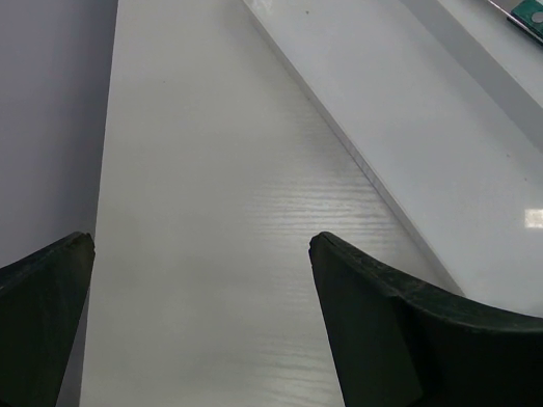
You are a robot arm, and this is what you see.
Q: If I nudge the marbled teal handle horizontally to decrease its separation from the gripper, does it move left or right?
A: Left.
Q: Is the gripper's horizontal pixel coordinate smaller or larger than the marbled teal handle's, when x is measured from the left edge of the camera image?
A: Smaller.
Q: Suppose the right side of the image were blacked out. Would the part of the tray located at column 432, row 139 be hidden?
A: Yes.
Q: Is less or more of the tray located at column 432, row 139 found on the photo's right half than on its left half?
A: More.
